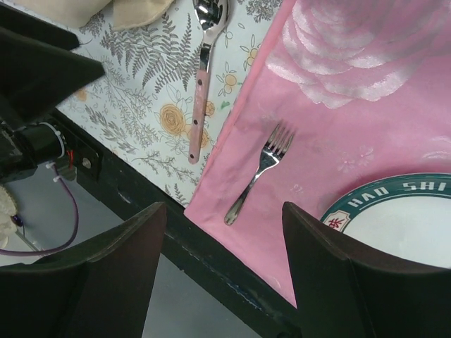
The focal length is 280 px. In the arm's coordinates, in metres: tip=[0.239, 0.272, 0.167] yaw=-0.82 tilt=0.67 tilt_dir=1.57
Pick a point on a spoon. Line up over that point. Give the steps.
Spoon: pixel (212, 12)
Spot straight below the gripper: (301, 136)
Gap right in the image ≈ -0.087 m
Gap up in the image ≈ 0.106 m
Image right, in the arm's axes = (cos(yaw), sin(yaw)) = (cos(-0.82), sin(-0.82)) = (0.682, -0.731)
Image up, in the arm's axes = (-sin(yaw), cos(yaw)) = (0.731, 0.682)
Move = gap right × image right + gap up × image up = -0.087 × (0.682, -0.731) + 0.106 × (0.731, 0.682) = (0.018, 0.136) m
Goal = tip + move = (0.239, 0.272) + (0.018, 0.136) = (0.257, 0.408) m
Distance to move = √(0.018² + 0.136²) = 0.137 m
Lined up before moving (within 0.02 m)? 0.137 ≥ 0.02, so no
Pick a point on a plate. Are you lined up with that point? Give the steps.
Plate: pixel (398, 215)
Spot straight below the gripper: (301, 136)
Gap right in the image ≈ 0.095 m
Gap up in the image ≈ -0.060 m
Image right, in the arm's axes = (cos(yaw), sin(yaw)) = (cos(-0.82), sin(-0.82)) = (0.682, -0.731)
Image up, in the arm's axes = (-sin(yaw), cos(yaw)) = (0.731, 0.682)
Move = gap right × image right + gap up × image up = 0.095 × (0.682, -0.731) + (-0.060) × (0.731, 0.682) = (0.021, -0.110) m
Goal = tip + move = (0.239, 0.272) + (0.021, -0.110) = (0.260, 0.162) m
Distance to move = √(0.021² + (-0.110)²) = 0.112 m
Lined up (within 0.02 m)? 0.112 ≥ 0.02, so no
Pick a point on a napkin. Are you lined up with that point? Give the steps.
Napkin: pixel (353, 72)
Spot straight below the gripper: (301, 136)
Gap right in the image ≈ 0.036 m
Gap up in the image ≈ 0.059 m
Image right, in the arm's axes = (cos(yaw), sin(yaw)) = (cos(-0.82), sin(-0.82)) = (0.682, -0.731)
Image up, in the arm's axes = (-sin(yaw), cos(yaw)) = (0.731, 0.682)
Move = gap right × image right + gap up × image up = 0.036 × (0.682, -0.731) + 0.059 × (0.731, 0.682) = (0.068, 0.014) m
Goal = tip + move = (0.239, 0.272) + (0.068, 0.014) = (0.307, 0.286) m
Distance to move = √(0.068² + 0.014²) = 0.069 m
Lined up (within 0.02 m)? 0.069 ≥ 0.02, so no
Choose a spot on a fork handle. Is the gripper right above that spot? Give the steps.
Fork handle: pixel (230, 217)
Spot straight below the gripper: (301, 136)
Gap right in the image ≈ -0.080 m
Gap up in the image ≈ -0.124 m
Image right, in the arm's axes = (cos(yaw), sin(yaw)) = (cos(-0.82), sin(-0.82)) = (0.682, -0.731)
Image up, in the arm's axes = (-sin(yaw), cos(yaw)) = (0.731, 0.682)
Move = gap right × image right + gap up × image up = -0.080 × (0.682, -0.731) + (-0.124) × (0.731, 0.682) = (-0.145, -0.026) m
Goal = tip + move = (0.239, 0.272) + (-0.145, -0.026) = (0.094, 0.246) m
Distance to move = √((-0.145)² + (-0.026)²) = 0.147 m
Lined up (within 0.02 m)? 0.147 ≥ 0.02, so no
